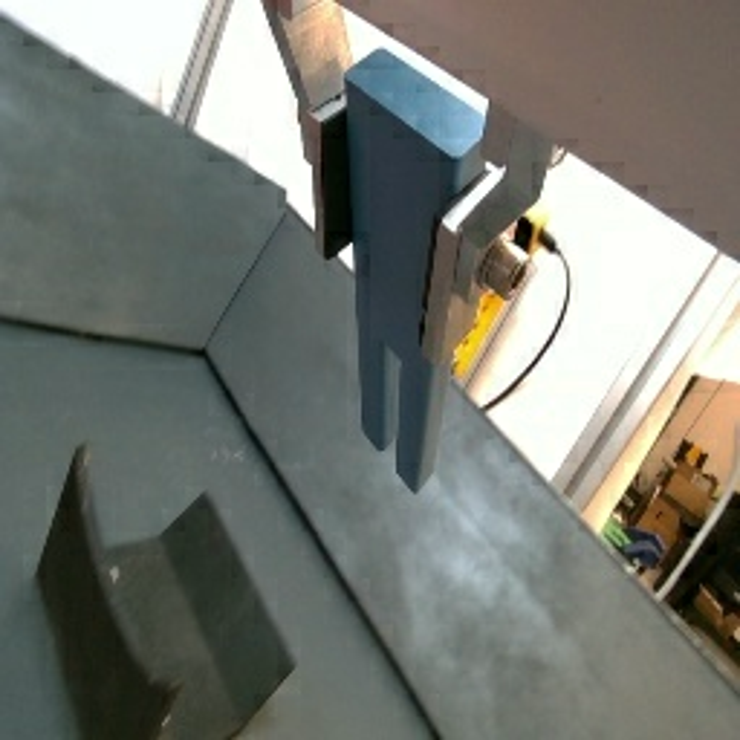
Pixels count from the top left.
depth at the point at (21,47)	40.9 cm
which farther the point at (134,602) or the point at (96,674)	the point at (134,602)
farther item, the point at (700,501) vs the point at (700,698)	the point at (700,501)
